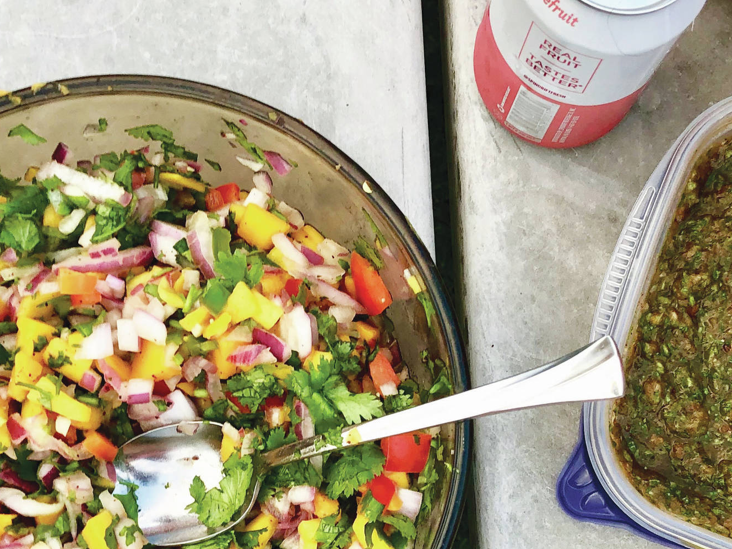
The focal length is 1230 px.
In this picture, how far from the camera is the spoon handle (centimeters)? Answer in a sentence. Measured from the camera, the spoon handle is 38.5 centimetres away.
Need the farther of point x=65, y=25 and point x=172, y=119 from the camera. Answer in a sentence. Ranking point x=65, y=25 and point x=172, y=119 by depth, the farther comes out as point x=65, y=25.
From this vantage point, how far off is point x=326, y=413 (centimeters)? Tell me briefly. By my estimate, point x=326, y=413 is 41.4 centimetres from the camera.
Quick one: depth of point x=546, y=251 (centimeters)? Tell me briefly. The distance between the lens and point x=546, y=251 is 50.1 centimetres.
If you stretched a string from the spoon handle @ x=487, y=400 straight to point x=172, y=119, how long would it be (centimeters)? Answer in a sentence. The real-world distance between the spoon handle @ x=487, y=400 and point x=172, y=119 is approximately 14.9 centimetres.
